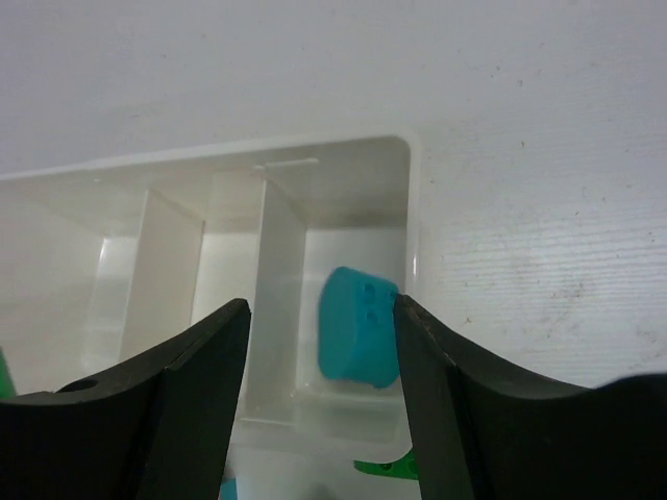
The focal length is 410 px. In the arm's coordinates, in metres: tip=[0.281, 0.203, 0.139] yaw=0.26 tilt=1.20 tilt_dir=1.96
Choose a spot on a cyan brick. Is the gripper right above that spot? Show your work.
Cyan brick: pixel (357, 328)
Going straight down, the gripper lands at: (377, 330)
Gap right in the picture ~ -0.010 m
Gap up in the picture ~ 0.002 m
Picture right, in the arm's axes = (cos(yaw), sin(yaw)) = (cos(0.26), sin(0.26)) = (0.966, 0.257)
Picture up, in the arm's axes = (-sin(yaw), cos(yaw)) = (-0.257, 0.966)
Move = gap right * picture right + gap up * picture up = -0.010 * (0.966, 0.257) + 0.002 * (-0.257, 0.966) = (-0.010, -0.001) m
Goal = tip + move = (0.281, 0.203) + (-0.010, -0.001) = (0.271, 0.202) m
Length of the move = sqrt((-0.010)**2 + (-0.001)**2) = 0.010 m
Lined up (within 0.02 m)? 0.010 < 0.02, so yes
